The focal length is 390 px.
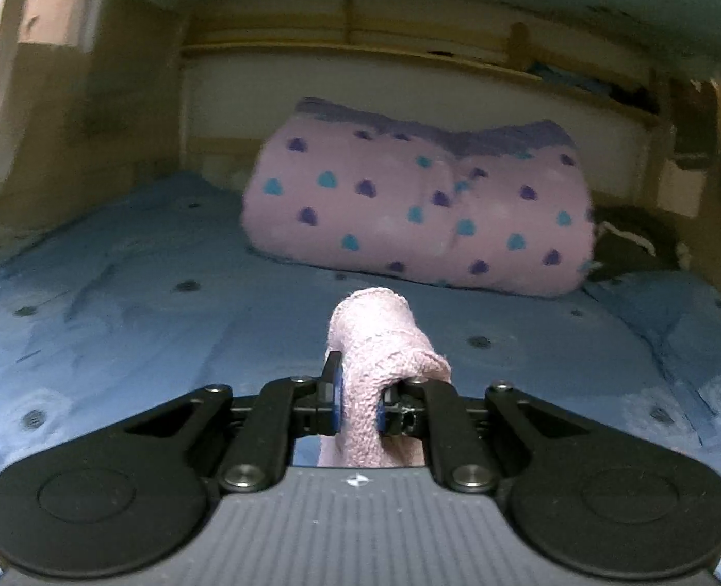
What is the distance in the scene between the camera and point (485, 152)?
0.94m

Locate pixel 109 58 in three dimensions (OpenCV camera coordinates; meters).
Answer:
(-0.747, -0.678, 0.799)

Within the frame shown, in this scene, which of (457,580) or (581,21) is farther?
(581,21)

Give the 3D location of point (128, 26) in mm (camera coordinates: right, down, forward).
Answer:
(-721, -807, 811)

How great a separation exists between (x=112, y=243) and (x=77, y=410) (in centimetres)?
63.1

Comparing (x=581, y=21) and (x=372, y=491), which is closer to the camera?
(x=372, y=491)

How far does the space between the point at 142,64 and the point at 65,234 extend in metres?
0.62

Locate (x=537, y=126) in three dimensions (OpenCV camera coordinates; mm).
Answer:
(525, -485, 976)

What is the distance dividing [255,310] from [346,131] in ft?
1.63

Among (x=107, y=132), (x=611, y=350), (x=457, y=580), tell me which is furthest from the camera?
(x=107, y=132)

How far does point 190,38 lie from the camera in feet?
3.78

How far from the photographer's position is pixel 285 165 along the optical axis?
83.7 centimetres

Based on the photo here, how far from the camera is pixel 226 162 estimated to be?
1449mm

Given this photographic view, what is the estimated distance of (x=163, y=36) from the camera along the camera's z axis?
1.00 meters

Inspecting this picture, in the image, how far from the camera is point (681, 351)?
62.6 centimetres

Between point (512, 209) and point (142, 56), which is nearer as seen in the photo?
point (512, 209)

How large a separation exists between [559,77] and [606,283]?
72.5 centimetres

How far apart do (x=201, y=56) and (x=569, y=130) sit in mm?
1483

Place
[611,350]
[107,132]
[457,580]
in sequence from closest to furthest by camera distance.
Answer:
[457,580] → [611,350] → [107,132]

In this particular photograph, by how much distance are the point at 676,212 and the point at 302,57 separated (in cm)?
152.8

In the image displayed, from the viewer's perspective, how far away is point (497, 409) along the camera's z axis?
0.288ft

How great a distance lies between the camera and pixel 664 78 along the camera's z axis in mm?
963

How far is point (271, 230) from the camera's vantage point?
886 millimetres
